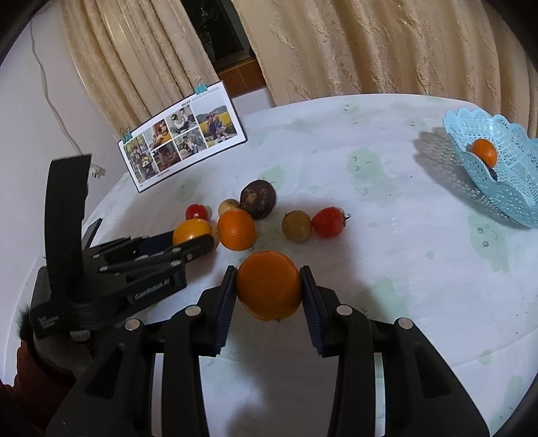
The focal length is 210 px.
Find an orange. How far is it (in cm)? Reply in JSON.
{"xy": [268, 286], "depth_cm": 9.9}
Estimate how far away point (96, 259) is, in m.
0.13
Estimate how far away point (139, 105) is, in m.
0.65
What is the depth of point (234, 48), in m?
0.67
